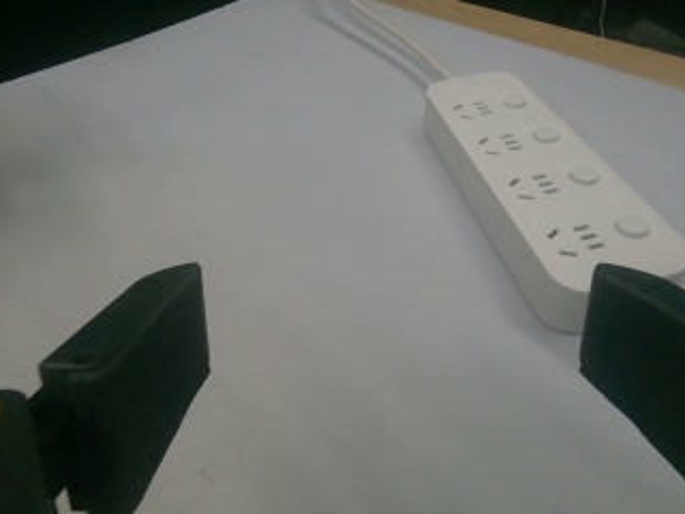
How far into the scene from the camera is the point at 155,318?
0.241 ft

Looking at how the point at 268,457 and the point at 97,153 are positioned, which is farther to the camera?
the point at 97,153

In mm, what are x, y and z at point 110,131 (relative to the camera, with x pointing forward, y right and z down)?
(387, -195, -105)

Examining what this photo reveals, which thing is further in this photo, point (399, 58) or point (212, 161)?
point (399, 58)

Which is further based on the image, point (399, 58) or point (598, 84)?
point (399, 58)

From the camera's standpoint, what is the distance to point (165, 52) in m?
0.49

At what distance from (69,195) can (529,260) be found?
308 mm

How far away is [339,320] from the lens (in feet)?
0.78

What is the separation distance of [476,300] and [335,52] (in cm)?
32.0

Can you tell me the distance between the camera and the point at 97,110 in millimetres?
417

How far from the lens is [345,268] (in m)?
0.26

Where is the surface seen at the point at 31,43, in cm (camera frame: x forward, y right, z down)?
(50.6, -34.2, -23.4)

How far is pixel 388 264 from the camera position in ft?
0.86

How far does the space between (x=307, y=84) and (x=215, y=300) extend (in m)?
0.24

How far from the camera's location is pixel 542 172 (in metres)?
0.25

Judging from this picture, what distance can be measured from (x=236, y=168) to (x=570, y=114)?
251 mm

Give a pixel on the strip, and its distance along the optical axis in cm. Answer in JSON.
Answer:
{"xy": [546, 187], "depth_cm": 24.4}

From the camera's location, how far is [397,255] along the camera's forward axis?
0.27m
